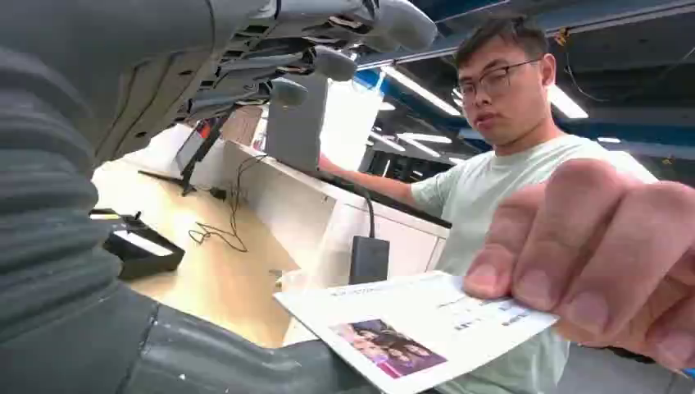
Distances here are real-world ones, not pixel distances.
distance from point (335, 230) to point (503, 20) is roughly 486 mm
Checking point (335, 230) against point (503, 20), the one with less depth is point (335, 230).
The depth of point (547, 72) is 652 mm.
